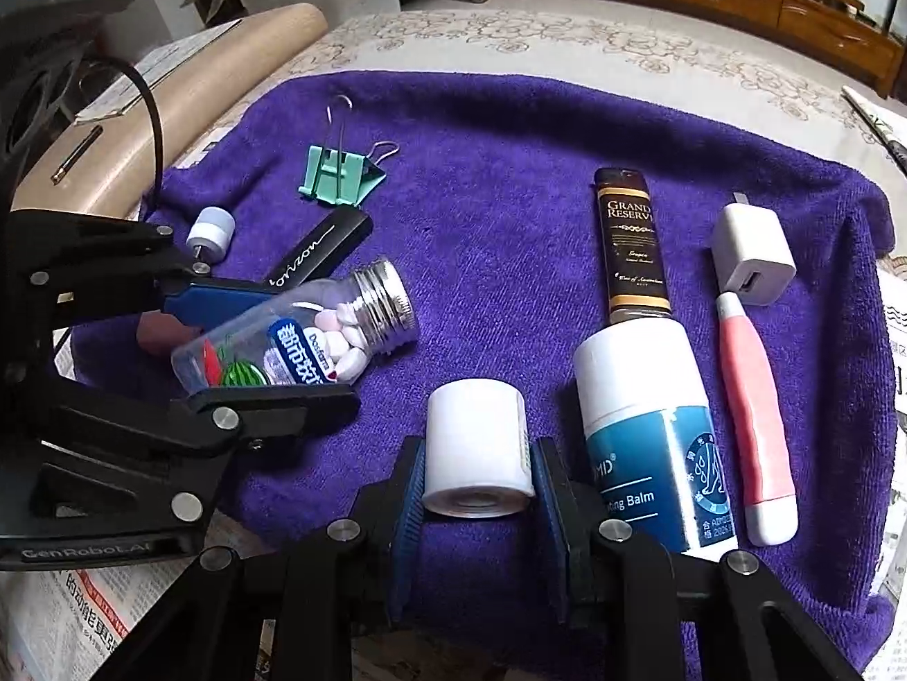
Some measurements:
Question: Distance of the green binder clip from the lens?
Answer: about 0.185 m

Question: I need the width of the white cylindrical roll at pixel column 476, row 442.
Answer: about 0.027 m

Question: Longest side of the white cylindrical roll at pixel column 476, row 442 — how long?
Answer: about 0.039 m

